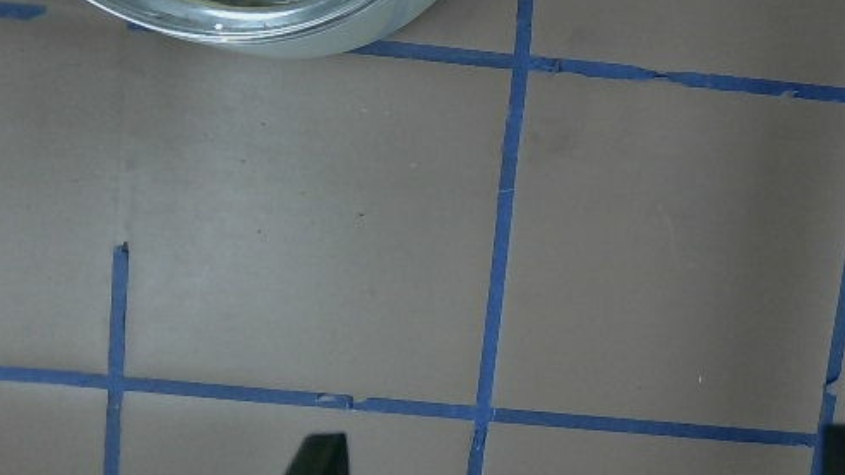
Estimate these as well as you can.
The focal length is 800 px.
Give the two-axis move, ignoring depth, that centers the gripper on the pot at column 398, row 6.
0.076 meters left, then 0.108 meters up.

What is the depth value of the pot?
0.409 meters.

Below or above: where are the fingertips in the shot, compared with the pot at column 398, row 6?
Below.

